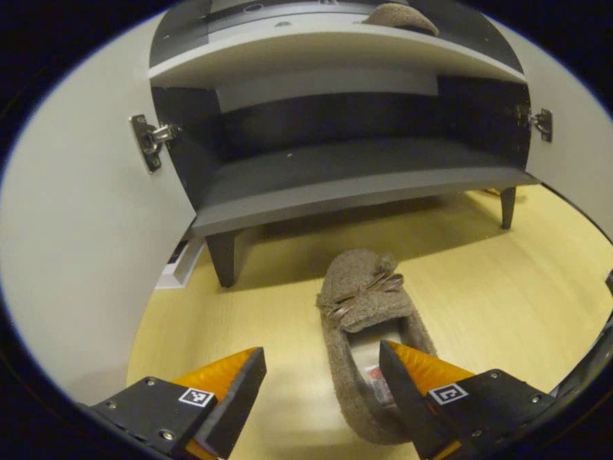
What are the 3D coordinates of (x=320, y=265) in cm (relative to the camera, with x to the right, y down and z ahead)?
(2.0, 5.8, 30.6)

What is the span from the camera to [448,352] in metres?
0.163

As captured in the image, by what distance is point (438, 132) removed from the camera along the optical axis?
0.395 m

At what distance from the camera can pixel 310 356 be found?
0.196 m

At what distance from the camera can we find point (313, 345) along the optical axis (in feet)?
0.676

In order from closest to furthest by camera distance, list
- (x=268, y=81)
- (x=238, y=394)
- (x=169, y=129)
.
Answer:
(x=238, y=394) < (x=169, y=129) < (x=268, y=81)

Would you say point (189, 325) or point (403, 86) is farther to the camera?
point (403, 86)

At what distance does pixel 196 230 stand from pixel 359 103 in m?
0.391

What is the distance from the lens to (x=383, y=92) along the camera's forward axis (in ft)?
1.122

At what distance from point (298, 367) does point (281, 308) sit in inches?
3.52

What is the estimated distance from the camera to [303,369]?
184mm

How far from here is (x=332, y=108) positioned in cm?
36.6

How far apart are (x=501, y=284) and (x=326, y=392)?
28.6 centimetres

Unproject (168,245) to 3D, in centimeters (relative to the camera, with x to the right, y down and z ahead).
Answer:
(-11.9, 1.4, 16.1)

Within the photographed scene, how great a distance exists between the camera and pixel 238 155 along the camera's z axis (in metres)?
0.406

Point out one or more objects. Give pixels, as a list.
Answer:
- dark bottom shelf [355,180]
- brown fuzzy slipper [364,310]

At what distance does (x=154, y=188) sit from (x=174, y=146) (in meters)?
0.082

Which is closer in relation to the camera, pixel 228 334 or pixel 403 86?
pixel 228 334
